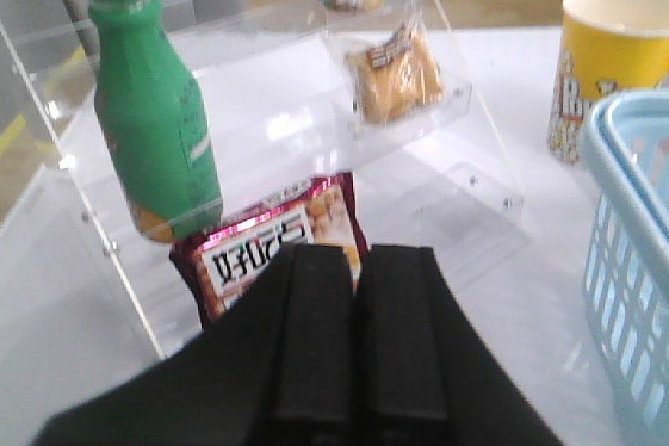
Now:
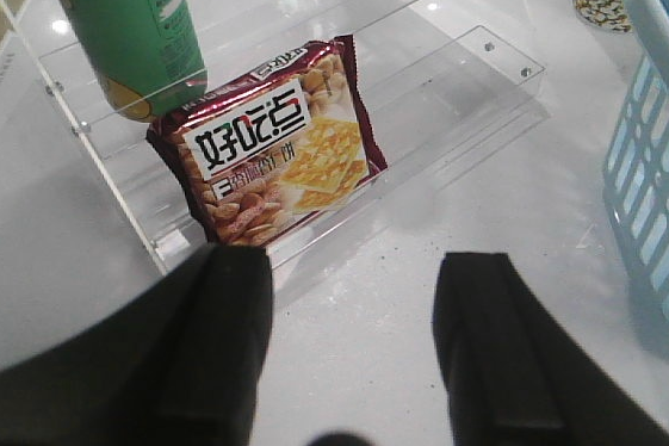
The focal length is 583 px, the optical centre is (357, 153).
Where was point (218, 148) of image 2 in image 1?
[231, 266]
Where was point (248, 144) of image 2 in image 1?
[257, 263]
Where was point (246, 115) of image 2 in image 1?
[257, 237]
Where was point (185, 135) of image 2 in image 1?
[203, 254]
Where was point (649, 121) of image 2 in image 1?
[612, 245]
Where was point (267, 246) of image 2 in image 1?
hidden
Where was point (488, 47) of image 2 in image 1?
[472, 181]
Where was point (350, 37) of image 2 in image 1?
[349, 173]
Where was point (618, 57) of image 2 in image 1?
[589, 190]
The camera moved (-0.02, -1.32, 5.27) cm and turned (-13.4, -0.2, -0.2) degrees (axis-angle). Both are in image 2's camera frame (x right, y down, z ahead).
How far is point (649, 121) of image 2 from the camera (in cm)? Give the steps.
Match in image 1: (612, 245)
Lens distortion: small
Without the rotation = (612, 245) rotated by (13.4, 0.2, 0.2) degrees = (612, 109)
Shift in x = 612 − 649 = -37 px
Pixels from centre = 612 − 357 = 255 px
Depth = (focal length × move right − pixels from centre × move ahead) / shift = (583 × (-0.02) − 255 × 5.27) / (-37) = (-11.66 − 1343.85) / (-37) = -1355.51 / (-37) = 36.6 cm
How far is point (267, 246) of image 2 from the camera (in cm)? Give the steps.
Match in image 1: hidden, so can't triangulate
Estimated depth ≈ 41.2 cm
